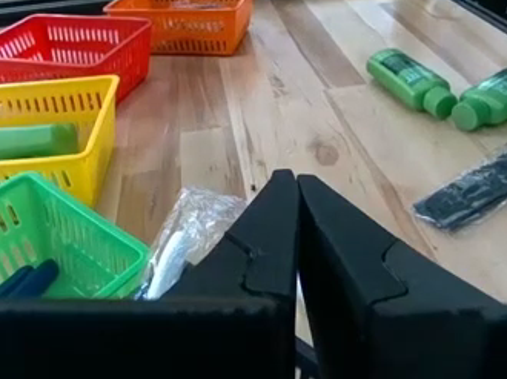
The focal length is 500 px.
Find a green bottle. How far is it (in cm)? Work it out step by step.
Pixel: (407, 79)
Endpoints: (400, 100), (423, 66)
Apparent size = sqrt((423 - 400)^2 + (100 - 66)^2) = 41 px
Actual size: about 4.1 cm
Distance from the camera = focal length * actual size / apparent size = 500 * 4.1 / 41 = 50.0 cm
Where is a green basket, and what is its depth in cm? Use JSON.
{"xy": [22, 224], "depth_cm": 32.4}
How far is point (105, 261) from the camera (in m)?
0.287
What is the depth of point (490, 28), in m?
0.651
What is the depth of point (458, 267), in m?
0.309
